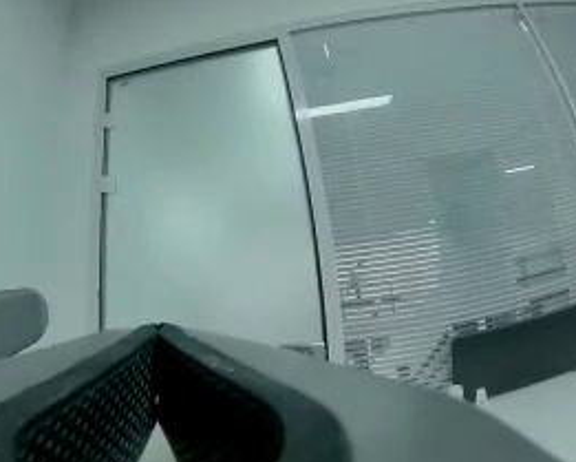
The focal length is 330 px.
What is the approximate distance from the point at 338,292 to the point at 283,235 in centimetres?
28.9

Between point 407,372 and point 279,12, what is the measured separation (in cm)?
160.5

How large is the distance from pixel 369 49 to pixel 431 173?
1.946 ft

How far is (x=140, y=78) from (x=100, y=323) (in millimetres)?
1164

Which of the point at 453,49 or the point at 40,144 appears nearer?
the point at 40,144

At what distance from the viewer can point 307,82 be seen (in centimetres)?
138.4

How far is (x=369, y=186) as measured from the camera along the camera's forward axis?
1339 millimetres

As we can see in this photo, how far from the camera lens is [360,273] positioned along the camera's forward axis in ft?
4.265

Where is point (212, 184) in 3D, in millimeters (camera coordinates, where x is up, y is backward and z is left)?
(185, -1338, 298)

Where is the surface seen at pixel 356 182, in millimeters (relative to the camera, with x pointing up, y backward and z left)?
(180, -1339, -267)

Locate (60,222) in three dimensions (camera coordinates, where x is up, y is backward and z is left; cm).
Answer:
(0.3, -125.7, 99.0)

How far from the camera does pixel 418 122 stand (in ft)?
4.512

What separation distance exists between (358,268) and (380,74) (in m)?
0.807

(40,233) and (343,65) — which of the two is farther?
(343,65)

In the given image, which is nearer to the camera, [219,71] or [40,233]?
[40,233]

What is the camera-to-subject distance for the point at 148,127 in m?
1.362

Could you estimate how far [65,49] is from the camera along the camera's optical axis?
1361 mm

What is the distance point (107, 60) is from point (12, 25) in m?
0.521

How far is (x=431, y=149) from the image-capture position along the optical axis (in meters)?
1.364

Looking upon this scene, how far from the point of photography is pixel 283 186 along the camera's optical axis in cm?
134.6

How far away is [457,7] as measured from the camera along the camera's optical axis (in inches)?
56.80
